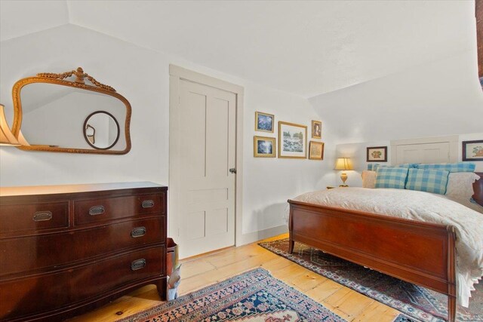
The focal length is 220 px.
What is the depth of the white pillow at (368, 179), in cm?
365.0
